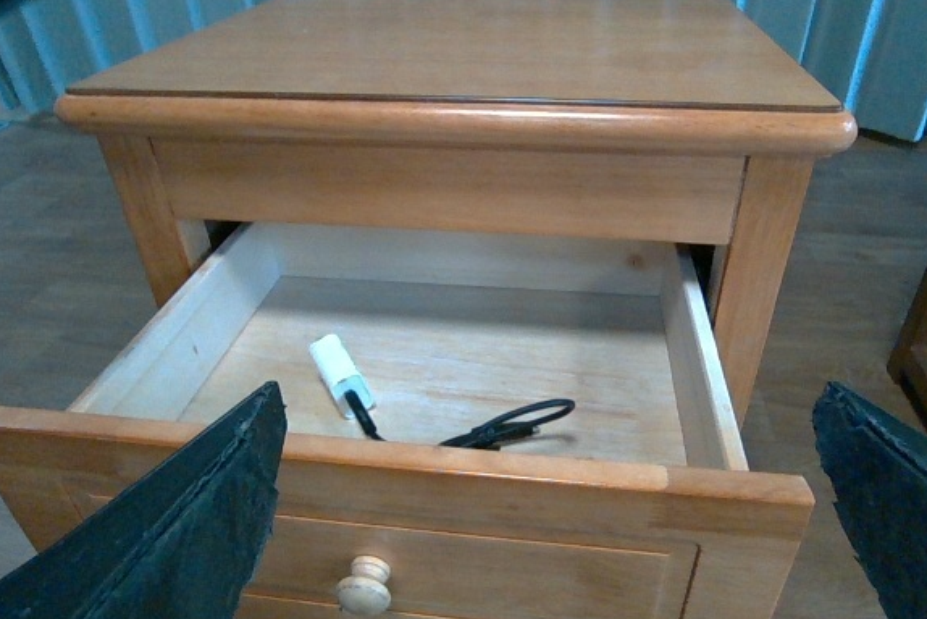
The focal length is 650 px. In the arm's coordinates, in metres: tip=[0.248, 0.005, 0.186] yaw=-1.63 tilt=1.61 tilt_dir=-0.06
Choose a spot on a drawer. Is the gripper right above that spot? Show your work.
Drawer: at (625, 519)
Where the gripper would land: (534, 593)
Error right in the picture ≈ 0.044 m
Error up in the picture ≈ 0.104 m
Picture right, in the arm's axes = (cos(yaw), sin(yaw)) = (cos(-1.63), sin(-1.63)) = (-0.059, -0.998)
Picture up, in the arm's axes = (-sin(yaw), cos(yaw)) = (0.998, -0.059)
Move = error right * picture right + error up * picture up = 0.044 * (-0.059, -0.998) + 0.104 * (0.998, -0.059) = (0.101, -0.050) m
Goal = tip + move = (0.248, 0.005) + (0.101, -0.050) = (0.349, -0.045) m
Length of the move = sqrt(0.101^2 + (-0.050)^2) = 0.113 m
Lined up (within 0.02 m)? 0.113 >= 0.02, so no
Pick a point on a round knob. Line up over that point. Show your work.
Round knob: at (364, 593)
Where the gripper would land: (534, 593)
Error right in the picture ≈ -0.069 m
Error up in the picture ≈ 0.101 m
Picture right, in the arm's axes = (cos(yaw), sin(yaw)) = (cos(-1.63), sin(-1.63)) = (-0.059, -0.998)
Picture up, in the arm's axes = (-sin(yaw), cos(yaw)) = (0.998, -0.059)
Move = error right * picture right + error up * picture up = -0.069 * (-0.059, -0.998) + 0.101 * (0.998, -0.059) = (0.105, 0.063) m
Goal = tip + move = (0.248, 0.005) + (0.105, 0.063) = (0.353, 0.068) m
Length of the move = sqrt(0.105^2 + 0.063^2) = 0.122 m
Lined up before moving (within 0.02 m)? 0.122 >= 0.02, so no
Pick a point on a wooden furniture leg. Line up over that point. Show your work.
Wooden furniture leg: at (751, 269)
Where the gripper would land: (534, 593)
Error right in the picture ≈ 0.157 m
Error up in the picture ≈ 0.284 m
Picture right, in the arm's axes = (cos(yaw), sin(yaw)) = (cos(-1.63), sin(-1.63)) = (-0.059, -0.998)
Picture up, in the arm's axes = (-sin(yaw), cos(yaw)) = (0.998, -0.059)
Move = error right * picture right + error up * picture up = 0.157 * (-0.059, -0.998) + 0.284 * (0.998, -0.059) = (0.274, -0.173) m
Goal = tip + move = (0.248, 0.005) + (0.274, -0.173) = (0.522, -0.168) m
Length of the move = sqrt(0.274^2 + (-0.173)^2) = 0.324 m
Lined up before moving (within 0.02 m)? 0.324 >= 0.02, so no
